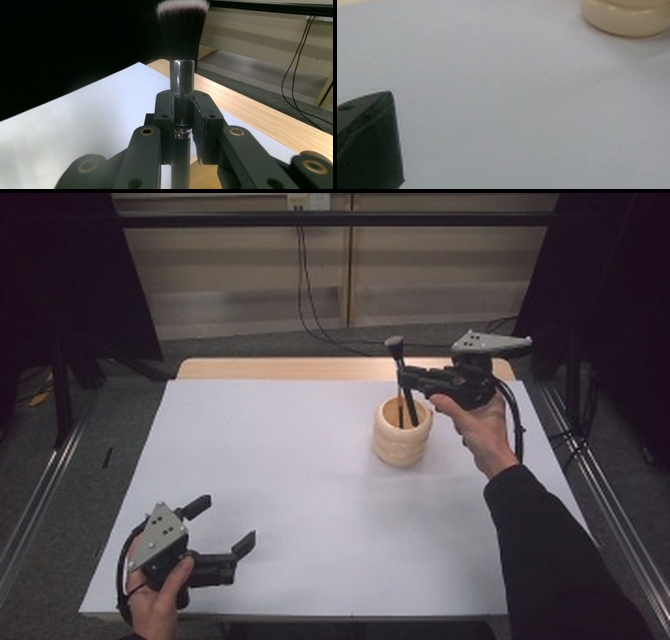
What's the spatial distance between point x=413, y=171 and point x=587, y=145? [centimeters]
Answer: 11
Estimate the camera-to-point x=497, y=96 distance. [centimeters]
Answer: 30
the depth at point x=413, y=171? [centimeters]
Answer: 24
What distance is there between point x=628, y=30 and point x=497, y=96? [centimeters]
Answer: 16
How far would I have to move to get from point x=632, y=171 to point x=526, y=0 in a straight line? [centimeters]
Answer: 28
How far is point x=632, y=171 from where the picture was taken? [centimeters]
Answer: 24
